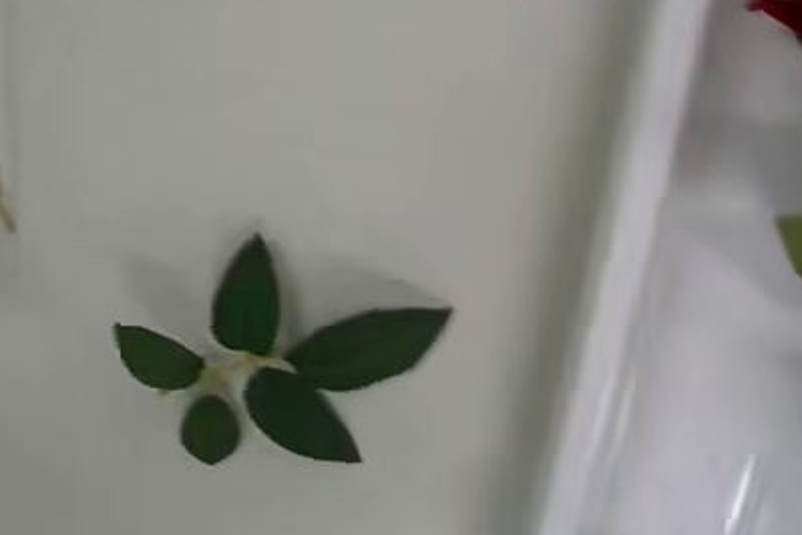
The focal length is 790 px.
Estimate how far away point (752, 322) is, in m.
0.272
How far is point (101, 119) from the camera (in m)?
0.369
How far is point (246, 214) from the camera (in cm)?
35.1
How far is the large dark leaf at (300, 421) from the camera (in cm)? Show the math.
Actual size ~ 5.4 cm
Opposite edges: (254, 376), (340, 461)
Apparent size = sqrt((340 - 254)**2 + (461 - 376)**2) = 121 px
Depth = focal length * actual size / apparent size = 790 * 5.4 / 121 = 35.3 cm
